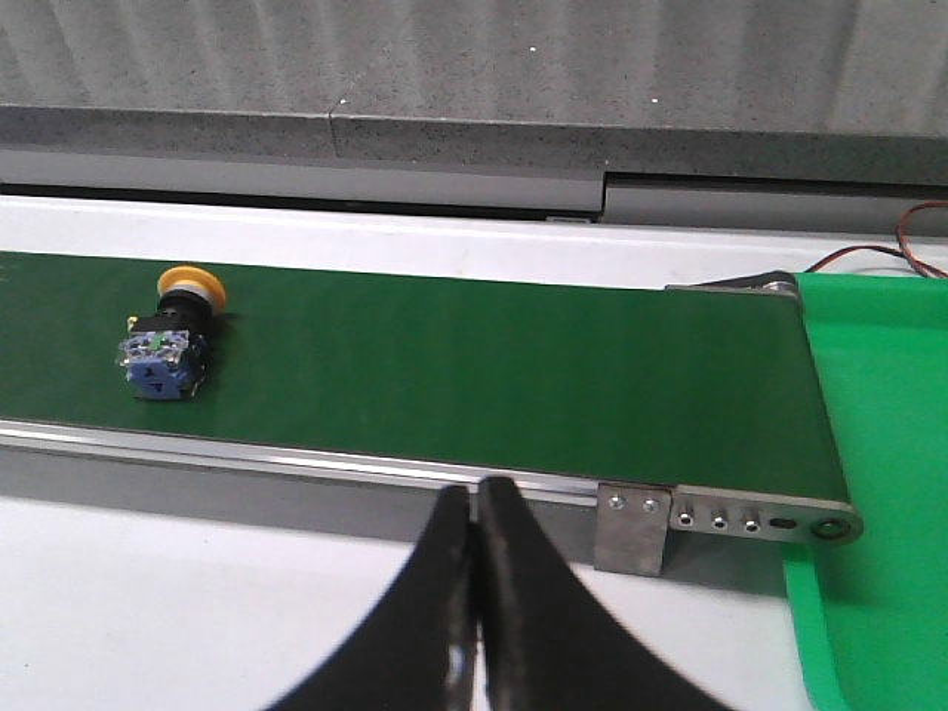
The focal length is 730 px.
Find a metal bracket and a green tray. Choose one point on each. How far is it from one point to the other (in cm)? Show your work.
Metal bracket: at (630, 511), depth: about 34.8 cm
Green tray: at (867, 599), depth: about 36.2 cm
Difference across the image: about 12.8 cm
Depth difference = 36.2 - 34.8 = 1.4 cm
Distance = sqrt(difference across the image^2 + depth difference^2) = sqrt(12.8^2 + 1.4^2) = 12.9 cm
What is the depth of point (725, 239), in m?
0.613
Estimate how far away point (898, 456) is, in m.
0.429
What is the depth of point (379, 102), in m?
0.621
